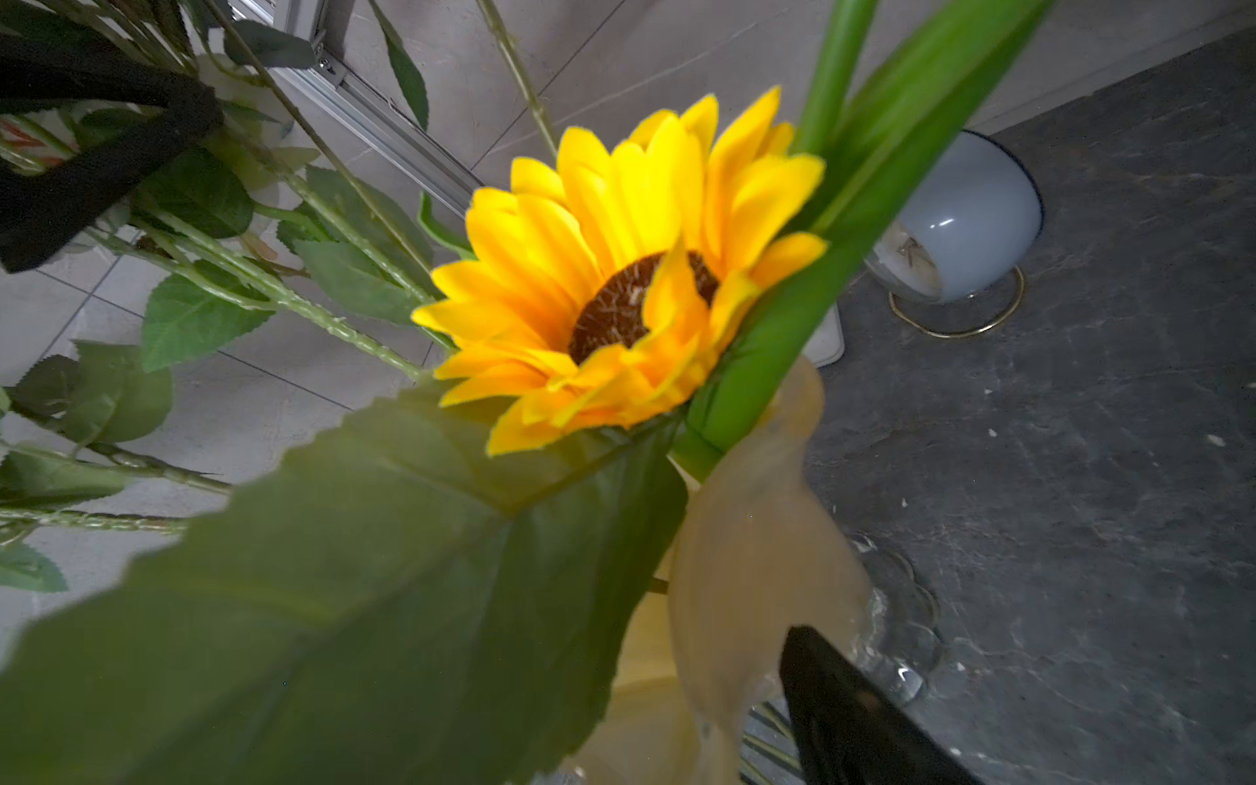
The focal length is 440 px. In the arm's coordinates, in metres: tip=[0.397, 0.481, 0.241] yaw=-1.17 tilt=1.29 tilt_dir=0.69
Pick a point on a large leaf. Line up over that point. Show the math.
Large leaf: at (120, 399)
Where the gripper would land: (607, 643)
Error right in the image ≈ -0.136 m
Error up in the image ≈ 0.075 m
Image right, in the arm's axes = (cos(yaw), sin(yaw)) = (cos(-1.17), sin(-1.17)) = (0.390, -0.921)
Image up, in the arm's axes = (-sin(yaw), cos(yaw)) = (0.921, 0.390)
Move = error right × image right + error up × image up = -0.136 × (0.390, -0.921) + 0.075 × (0.921, 0.390) = (0.016, 0.155) m
Goal = tip + move = (0.397, 0.481) + (0.016, 0.155) = (0.413, 0.636) m
Length of the move = √(0.016² + 0.155²) = 0.156 m
Lined up to begin with (within 0.02 m)? 0.156 ≥ 0.02, so no
